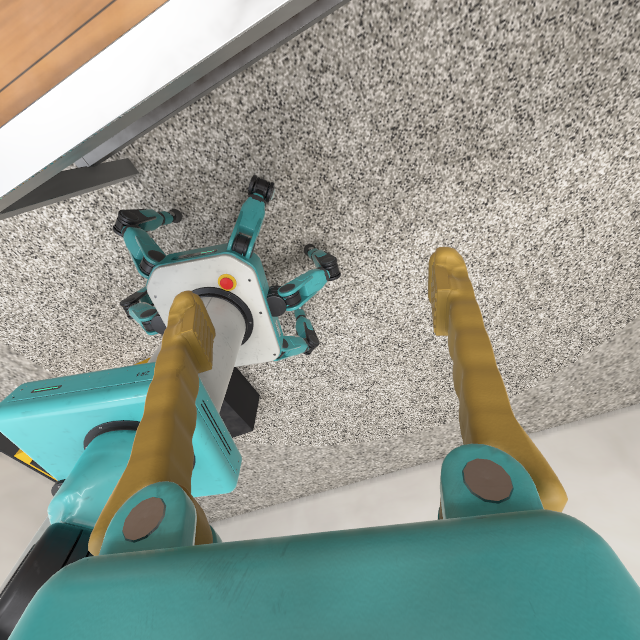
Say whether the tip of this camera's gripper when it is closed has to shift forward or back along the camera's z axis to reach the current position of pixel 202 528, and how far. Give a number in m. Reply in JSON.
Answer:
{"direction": "back", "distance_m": 0.099}

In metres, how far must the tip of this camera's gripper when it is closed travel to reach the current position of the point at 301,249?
1.035

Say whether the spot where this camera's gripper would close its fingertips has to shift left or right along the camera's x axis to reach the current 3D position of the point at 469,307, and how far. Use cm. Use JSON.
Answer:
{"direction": "right", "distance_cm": 6.1}

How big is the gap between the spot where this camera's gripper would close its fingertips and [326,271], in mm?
758

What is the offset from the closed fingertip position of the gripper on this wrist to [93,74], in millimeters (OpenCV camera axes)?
(-181, -184, 73)

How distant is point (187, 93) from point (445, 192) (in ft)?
2.743

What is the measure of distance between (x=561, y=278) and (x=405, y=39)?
1059mm

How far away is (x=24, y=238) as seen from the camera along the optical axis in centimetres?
113.0

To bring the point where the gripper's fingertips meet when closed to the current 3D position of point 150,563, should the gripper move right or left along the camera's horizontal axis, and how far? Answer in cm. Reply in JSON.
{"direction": "left", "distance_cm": 2.7}

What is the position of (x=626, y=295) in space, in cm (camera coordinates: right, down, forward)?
(131.9, -10.5, 132.0)

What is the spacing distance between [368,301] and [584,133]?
2.916 ft

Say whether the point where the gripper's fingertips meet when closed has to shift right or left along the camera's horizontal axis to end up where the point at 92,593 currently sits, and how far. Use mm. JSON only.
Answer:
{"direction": "left", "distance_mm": 35}

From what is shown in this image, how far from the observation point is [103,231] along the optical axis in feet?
3.683

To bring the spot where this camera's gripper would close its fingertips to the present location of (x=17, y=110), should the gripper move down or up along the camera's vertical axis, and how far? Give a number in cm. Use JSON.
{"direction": "up", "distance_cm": 18.2}

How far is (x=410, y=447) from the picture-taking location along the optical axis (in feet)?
6.138

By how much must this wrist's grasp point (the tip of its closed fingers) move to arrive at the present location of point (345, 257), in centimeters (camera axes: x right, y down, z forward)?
(10.2, -22.9, 102.2)

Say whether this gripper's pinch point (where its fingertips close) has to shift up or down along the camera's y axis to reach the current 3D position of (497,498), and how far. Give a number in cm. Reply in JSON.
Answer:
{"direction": "down", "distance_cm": 5.0}

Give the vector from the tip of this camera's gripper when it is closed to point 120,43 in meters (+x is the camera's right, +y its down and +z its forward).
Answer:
(-0.153, -0.201, 0.063)

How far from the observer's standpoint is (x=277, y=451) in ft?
6.111

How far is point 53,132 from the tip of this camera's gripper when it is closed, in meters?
0.291
